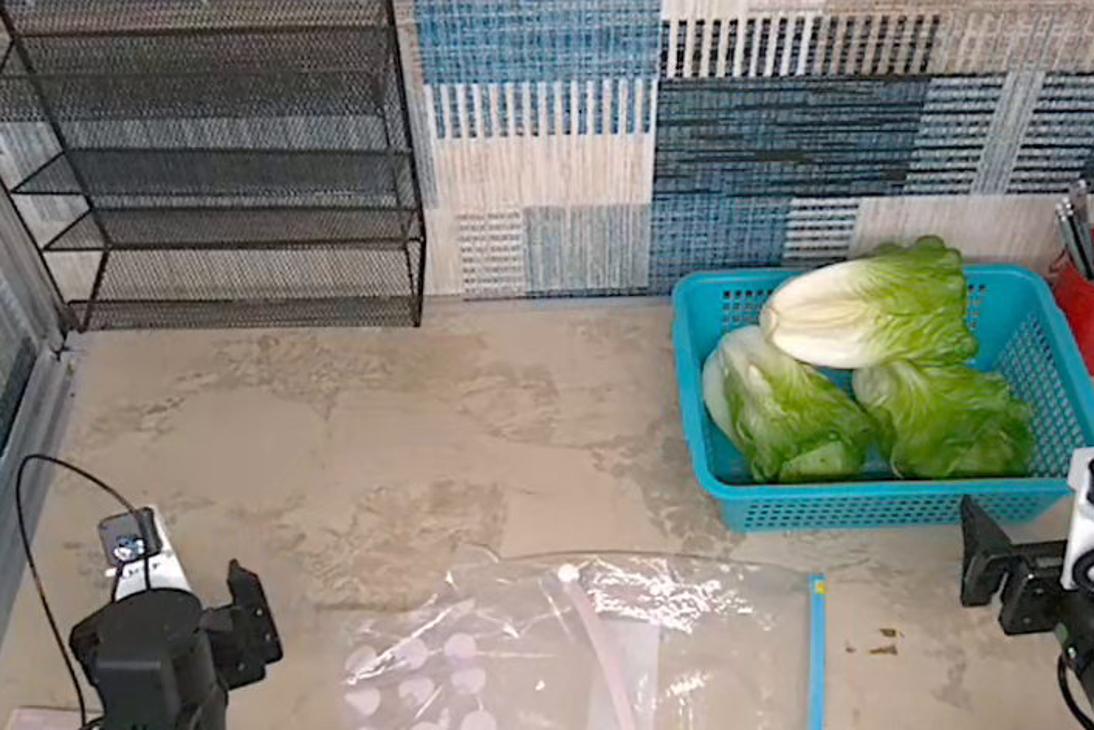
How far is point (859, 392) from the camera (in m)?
1.093
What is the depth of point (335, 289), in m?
1.244
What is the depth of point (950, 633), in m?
0.984
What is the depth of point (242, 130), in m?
1.108
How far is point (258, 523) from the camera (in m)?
1.071
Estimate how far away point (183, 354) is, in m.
1.220
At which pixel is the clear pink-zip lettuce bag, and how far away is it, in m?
(512, 704), 0.930 m
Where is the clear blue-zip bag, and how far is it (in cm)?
(712, 678), 95.5 cm
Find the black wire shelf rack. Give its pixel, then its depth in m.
(199, 148), 1.113 m
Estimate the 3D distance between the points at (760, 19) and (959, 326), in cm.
32.2
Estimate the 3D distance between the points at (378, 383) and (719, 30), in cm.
46.5
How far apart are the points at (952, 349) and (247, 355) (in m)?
0.683
